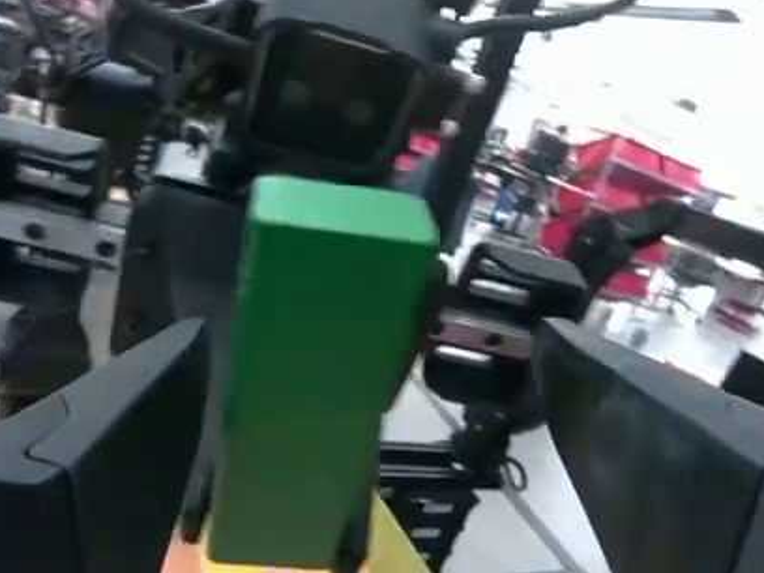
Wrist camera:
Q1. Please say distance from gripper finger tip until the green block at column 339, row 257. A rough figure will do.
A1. approx. 0.03 meters

